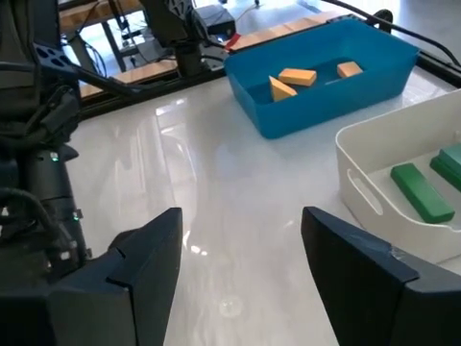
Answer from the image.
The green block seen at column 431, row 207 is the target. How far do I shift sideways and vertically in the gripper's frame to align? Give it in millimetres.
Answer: right 200 millimetres; down 86 millimetres
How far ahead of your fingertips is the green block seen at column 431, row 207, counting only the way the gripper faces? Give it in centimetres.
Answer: 18.1 centimetres
